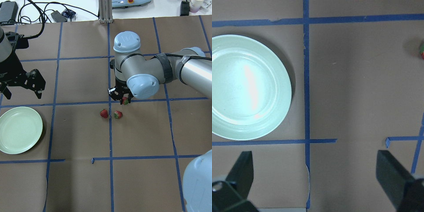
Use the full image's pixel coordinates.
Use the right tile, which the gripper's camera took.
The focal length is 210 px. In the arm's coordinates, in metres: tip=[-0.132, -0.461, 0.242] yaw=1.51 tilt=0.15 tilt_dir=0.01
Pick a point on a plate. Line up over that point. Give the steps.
Plate: at (236, 87)
Spot straight below the gripper: (306, 80)
Error right in the image ≈ -0.132 m
Error up in the image ≈ -0.010 m
Image right, in the arm's axes = (cos(yaw), sin(yaw)) = (cos(1.51), sin(1.51)) = (0.061, 0.998)
Image up, in the arm's axes = (-sin(yaw), cos(yaw)) = (-0.998, 0.061)
Move = error right × image right + error up × image up = -0.132 × (0.061, 0.998) + (-0.010) × (-0.998, 0.061) = (0.002, -0.132) m
New position = tip + move = (-0.132, -0.461) + (0.002, -0.132) = (-0.130, -0.593) m
Length of the move = √(0.002² + (-0.132)²) = 0.132 m
Lined up to begin with (within 0.02 m)? 0.132 ≥ 0.02, so no
